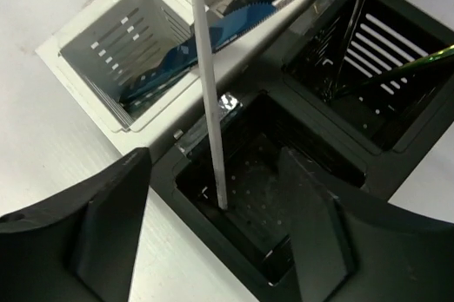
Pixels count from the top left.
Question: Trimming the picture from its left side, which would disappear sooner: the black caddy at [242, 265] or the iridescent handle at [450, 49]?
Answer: the black caddy

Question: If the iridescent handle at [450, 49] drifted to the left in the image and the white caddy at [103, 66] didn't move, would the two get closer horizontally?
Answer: yes

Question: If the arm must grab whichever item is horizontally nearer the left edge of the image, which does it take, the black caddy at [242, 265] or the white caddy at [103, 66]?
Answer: the white caddy

